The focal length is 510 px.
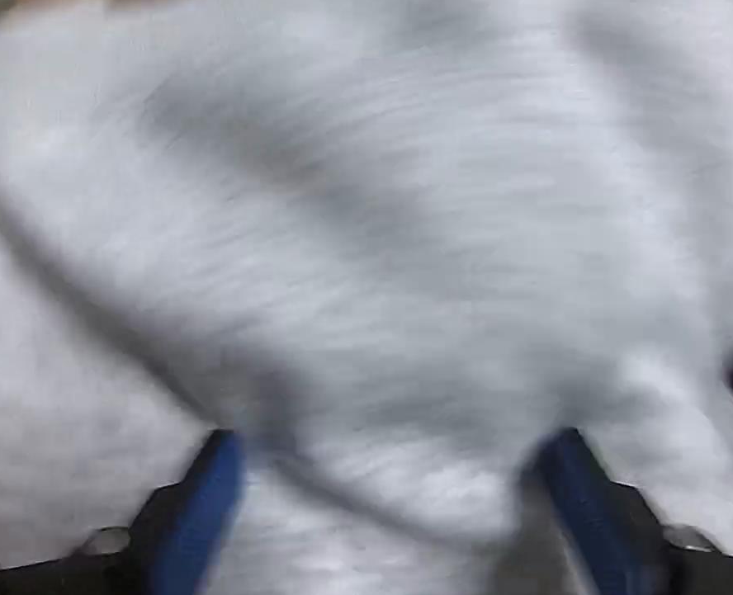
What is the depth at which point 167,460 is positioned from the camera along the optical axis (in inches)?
4.92

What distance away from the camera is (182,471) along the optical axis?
0.408ft

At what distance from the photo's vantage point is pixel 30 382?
0.126 meters

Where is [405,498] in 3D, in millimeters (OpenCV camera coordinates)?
(9, 48, 116)

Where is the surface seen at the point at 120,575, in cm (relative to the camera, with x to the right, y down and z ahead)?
(-4.3, 4.7, 7.0)

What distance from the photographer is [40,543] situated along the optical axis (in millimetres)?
110

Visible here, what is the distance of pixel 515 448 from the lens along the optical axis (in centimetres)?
11.9

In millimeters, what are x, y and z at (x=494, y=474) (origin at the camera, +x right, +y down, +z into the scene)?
(32, 44, 119)

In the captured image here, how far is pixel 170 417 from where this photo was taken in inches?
5.08

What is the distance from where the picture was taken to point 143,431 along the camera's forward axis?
0.415ft

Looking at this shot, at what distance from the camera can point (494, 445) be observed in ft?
0.391

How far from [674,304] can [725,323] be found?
2.8 centimetres

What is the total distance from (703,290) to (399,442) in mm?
101

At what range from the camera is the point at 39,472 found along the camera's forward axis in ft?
0.386
